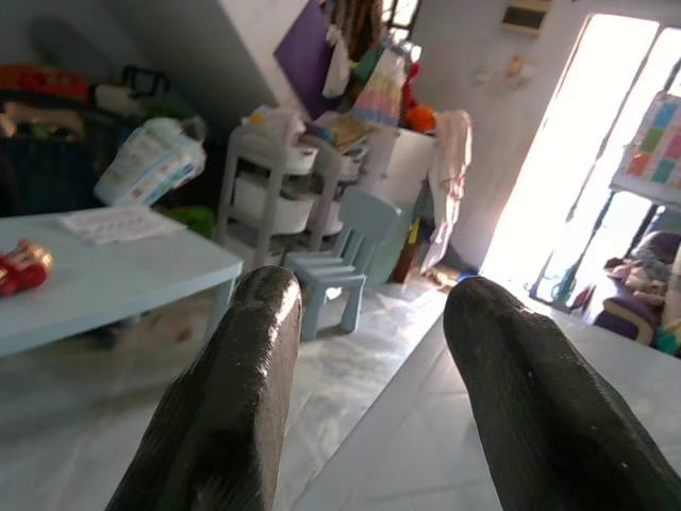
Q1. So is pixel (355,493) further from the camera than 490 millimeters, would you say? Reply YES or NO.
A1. NO

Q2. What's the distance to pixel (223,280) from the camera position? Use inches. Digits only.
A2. 51.0

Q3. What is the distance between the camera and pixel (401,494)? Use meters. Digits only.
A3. 0.341

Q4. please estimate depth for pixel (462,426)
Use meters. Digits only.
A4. 0.445

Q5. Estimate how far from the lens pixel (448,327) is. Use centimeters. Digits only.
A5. 10.8

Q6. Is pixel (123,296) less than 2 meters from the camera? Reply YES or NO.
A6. YES

